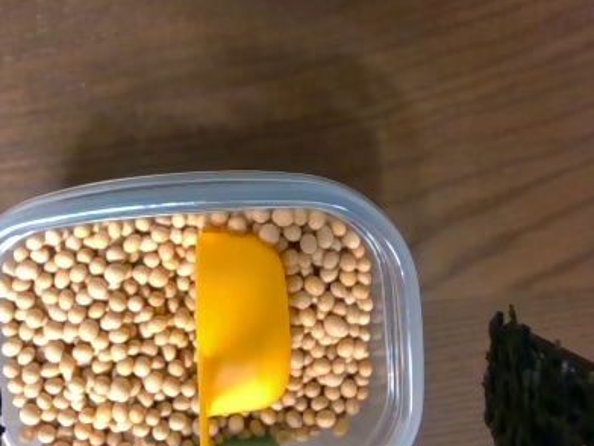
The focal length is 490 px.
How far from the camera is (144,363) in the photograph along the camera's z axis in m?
0.178

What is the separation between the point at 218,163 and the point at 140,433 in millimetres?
118

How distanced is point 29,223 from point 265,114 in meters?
0.114

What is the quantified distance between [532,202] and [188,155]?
0.162 meters

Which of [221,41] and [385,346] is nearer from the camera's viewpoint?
[385,346]

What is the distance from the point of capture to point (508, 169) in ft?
0.797

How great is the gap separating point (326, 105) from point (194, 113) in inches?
2.38

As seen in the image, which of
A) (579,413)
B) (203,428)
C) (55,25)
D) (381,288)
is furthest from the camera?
(55,25)

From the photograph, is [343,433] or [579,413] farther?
[343,433]

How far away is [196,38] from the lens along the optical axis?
21.4cm

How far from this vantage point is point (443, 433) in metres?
0.263

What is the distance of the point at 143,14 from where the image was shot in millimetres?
209

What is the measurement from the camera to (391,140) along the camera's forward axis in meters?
0.234

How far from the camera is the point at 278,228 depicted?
17.5 cm

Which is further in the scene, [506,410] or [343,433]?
[343,433]

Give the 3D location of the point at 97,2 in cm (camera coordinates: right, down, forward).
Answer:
(-8.9, -9.9, 20.6)

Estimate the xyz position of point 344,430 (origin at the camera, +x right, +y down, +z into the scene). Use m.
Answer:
(0.017, 0.078, 0.193)

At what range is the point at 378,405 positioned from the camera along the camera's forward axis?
0.619 ft

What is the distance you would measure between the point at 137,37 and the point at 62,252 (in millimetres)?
105

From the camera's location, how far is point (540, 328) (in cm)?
25.9

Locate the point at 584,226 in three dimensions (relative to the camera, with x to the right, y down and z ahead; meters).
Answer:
(0.134, 0.001, 0.252)

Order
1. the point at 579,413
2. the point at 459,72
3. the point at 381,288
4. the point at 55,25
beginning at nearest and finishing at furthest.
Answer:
1. the point at 579,413
2. the point at 381,288
3. the point at 55,25
4. the point at 459,72
